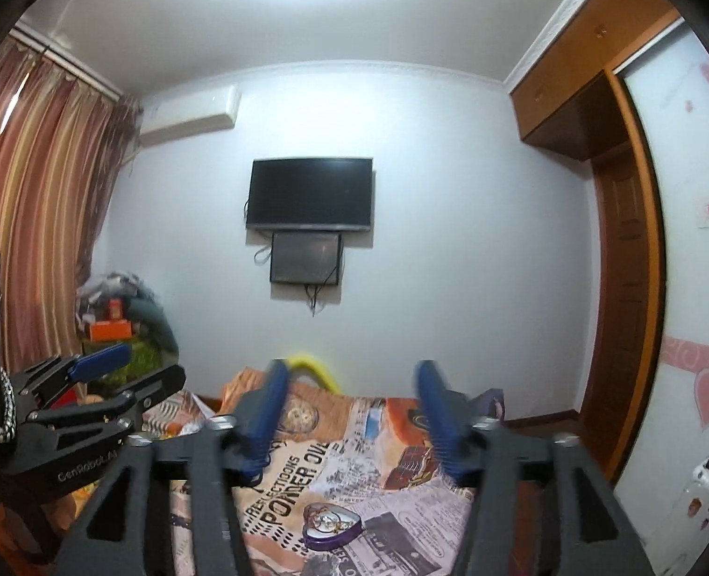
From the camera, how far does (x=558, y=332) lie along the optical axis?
5.411 ft

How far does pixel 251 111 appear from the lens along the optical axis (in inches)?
64.68

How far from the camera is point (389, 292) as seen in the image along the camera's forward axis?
1.652 metres

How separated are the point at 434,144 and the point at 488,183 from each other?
0.431 m

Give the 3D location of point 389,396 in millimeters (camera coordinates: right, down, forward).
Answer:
(216, 656, 1659)

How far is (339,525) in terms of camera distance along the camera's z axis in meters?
0.353

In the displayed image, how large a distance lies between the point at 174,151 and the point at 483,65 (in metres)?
2.325

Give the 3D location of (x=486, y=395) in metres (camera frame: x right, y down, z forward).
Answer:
(0.780, 0.627, 1.484)

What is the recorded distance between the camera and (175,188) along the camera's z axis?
1.657 m

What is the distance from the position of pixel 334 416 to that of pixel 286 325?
865mm

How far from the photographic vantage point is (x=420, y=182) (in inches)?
64.63

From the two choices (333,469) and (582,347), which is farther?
(582,347)

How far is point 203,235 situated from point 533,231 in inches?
85.11

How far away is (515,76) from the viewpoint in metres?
1.413

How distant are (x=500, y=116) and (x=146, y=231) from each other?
8.809 ft

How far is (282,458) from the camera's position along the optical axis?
546 millimetres

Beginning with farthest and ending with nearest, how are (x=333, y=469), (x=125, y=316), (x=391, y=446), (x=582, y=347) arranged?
1. (x=582, y=347)
2. (x=125, y=316)
3. (x=391, y=446)
4. (x=333, y=469)

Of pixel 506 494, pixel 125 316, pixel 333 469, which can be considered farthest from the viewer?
pixel 125 316

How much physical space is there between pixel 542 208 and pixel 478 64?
1.133 metres

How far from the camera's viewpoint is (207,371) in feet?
5.475

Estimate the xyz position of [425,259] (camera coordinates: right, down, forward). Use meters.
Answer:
(0.412, -0.170, 1.647)

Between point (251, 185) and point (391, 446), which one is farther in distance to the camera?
point (251, 185)
